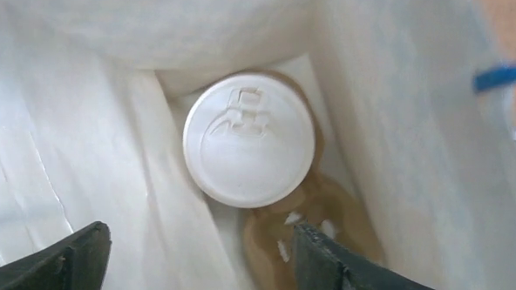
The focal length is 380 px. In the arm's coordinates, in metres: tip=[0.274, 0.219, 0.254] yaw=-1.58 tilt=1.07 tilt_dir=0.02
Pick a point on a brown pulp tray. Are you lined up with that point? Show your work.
Brown pulp tray: pixel (270, 259)
Where the gripper would land if lowered vertically: (217, 249)
Offset right in the image ≈ 0.045 m
Offset up in the image ≈ -0.011 m
Image right, in the arm's axes = (cos(yaw), sin(yaw)) = (cos(-1.58), sin(-1.58)) = (-0.009, -1.000)
Image up, in the arm's axes = (-sin(yaw), cos(yaw)) = (1.000, -0.009)
Move = offset right · image right + offset up · image up = 0.045 · (-0.009, -1.000) + (-0.011) · (1.000, -0.009) = (-0.011, -0.045) m
Target = tip + move = (0.274, 0.219) + (-0.011, -0.045) = (0.263, 0.174) m
Length of the move = √((-0.011)² + (-0.045)²) = 0.046 m
Lined up (within 0.02 m)? 0.046 ≥ 0.02, so no
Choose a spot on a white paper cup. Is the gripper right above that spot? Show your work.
White paper cup: pixel (249, 141)
Where the gripper would land if lowered vertically: (217, 249)
Offset right in the image ≈ 0.026 m
Offset up in the image ≈ 0.066 m
Image right, in the arm's axes = (cos(yaw), sin(yaw)) = (cos(-1.58), sin(-1.58)) = (-0.009, -1.000)
Image up, in the arm's axes = (-sin(yaw), cos(yaw)) = (1.000, -0.009)
Move = offset right · image right + offset up · image up = 0.026 · (-0.009, -1.000) + 0.066 · (1.000, -0.009) = (0.066, -0.027) m
Target = tip + move = (0.274, 0.219) + (0.066, -0.027) = (0.340, 0.192) m
Length of the move = √(0.066² + (-0.027)²) = 0.071 m
Lined up (within 0.02 m)? 0.071 ≥ 0.02, so no
